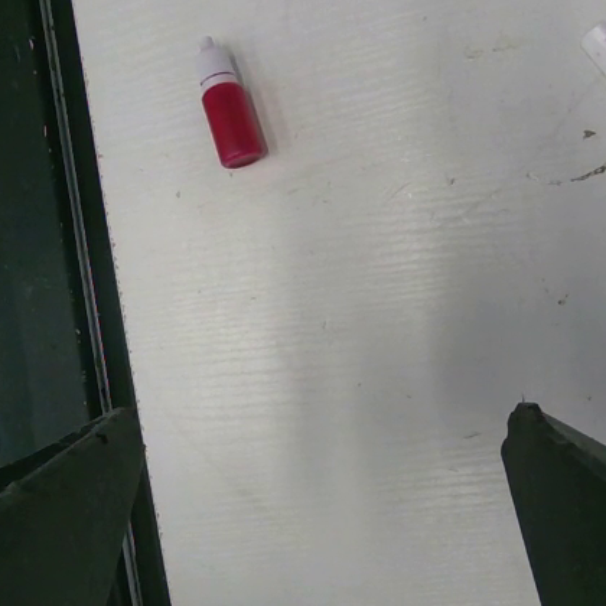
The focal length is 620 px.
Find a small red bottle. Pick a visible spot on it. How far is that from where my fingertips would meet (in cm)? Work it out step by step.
Where the fingertips would meet: at (321, 423), depth: about 14.9 cm
Small red bottle: at (225, 101), depth: about 27.8 cm
Forward = object depth - fingertip depth = 27.8 - 14.9 = 12.9 cm
Right of the fingertips: about -4.4 cm
Down from the fingertips: about -12.8 cm
Straight-line distance = sqrt(forward^2 + right^2 + down^2) = sqrt(12.9^2 + (-4.4)^2 + (-12.8)^2) = 18.7 cm
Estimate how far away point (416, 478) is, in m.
0.298
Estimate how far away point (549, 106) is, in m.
0.267
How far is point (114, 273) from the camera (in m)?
0.321
